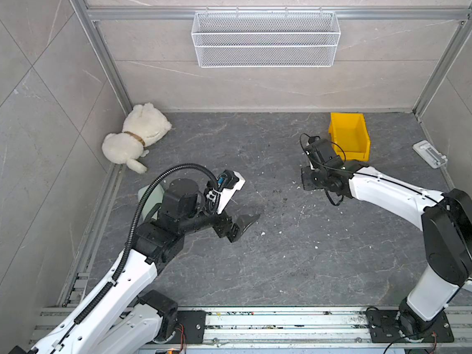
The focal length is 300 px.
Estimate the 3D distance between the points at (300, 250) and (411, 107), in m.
0.806
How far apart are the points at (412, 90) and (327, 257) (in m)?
0.757
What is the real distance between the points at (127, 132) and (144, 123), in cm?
6.1
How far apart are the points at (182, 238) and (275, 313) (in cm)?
38.6
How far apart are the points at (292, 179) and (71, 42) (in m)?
0.808
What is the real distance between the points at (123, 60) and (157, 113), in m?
0.229
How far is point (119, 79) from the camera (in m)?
1.129
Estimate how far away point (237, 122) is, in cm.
120.4
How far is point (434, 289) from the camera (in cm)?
56.7
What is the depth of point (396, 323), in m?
0.754
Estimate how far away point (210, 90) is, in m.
1.193
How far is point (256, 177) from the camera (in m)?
1.041
